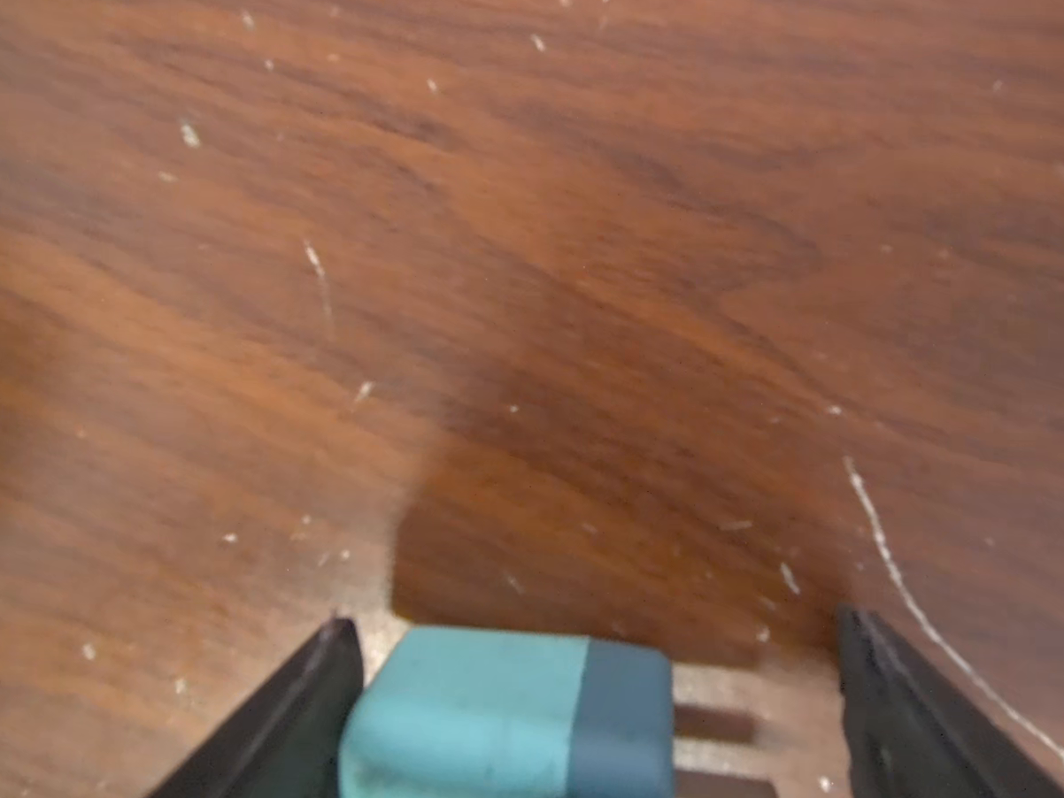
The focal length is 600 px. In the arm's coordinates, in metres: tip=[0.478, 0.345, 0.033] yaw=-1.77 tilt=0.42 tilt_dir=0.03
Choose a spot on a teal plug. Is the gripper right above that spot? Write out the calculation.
Teal plug: at (510, 734)
Where the gripper would land: (569, 656)
Gap right in the picture ≈ -0.005 m
Gap up in the picture ≈ 0.002 m
Picture right, in the arm's axes = (cos(yaw), sin(yaw)) = (cos(-1.77), sin(-1.77)) = (-0.198, -0.980)
Picture up, in the arm's axes = (-sin(yaw), cos(yaw)) = (0.980, -0.198)
Move = gap right × picture right + gap up × picture up = -0.005 × (-0.198, -0.980) + 0.002 × (0.980, -0.198) = (0.003, 0.005) m
Goal = tip + move = (0.478, 0.345) + (0.003, 0.005) = (0.481, 0.350) m
Distance to move = √(0.003² + 0.005²) = 0.006 m
Lined up (within 0.02 m)? 0.006 < 0.02, so yes
